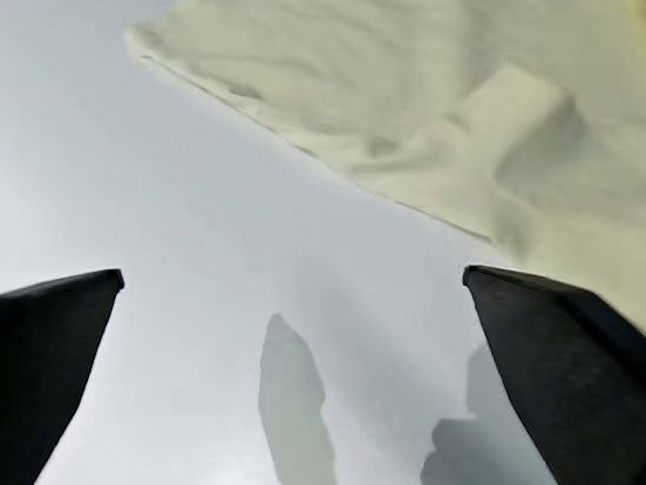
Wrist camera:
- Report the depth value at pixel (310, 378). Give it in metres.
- Roughly 0.140 metres.
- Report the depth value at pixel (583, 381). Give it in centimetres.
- Roughly 5.7 centimetres from the viewpoint.
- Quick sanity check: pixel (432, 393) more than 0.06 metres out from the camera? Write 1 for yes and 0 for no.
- 1
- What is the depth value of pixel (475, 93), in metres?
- I'd estimate 0.211 metres.
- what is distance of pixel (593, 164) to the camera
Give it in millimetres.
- 178 millimetres, roughly.
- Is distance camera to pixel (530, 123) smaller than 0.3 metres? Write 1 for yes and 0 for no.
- 1
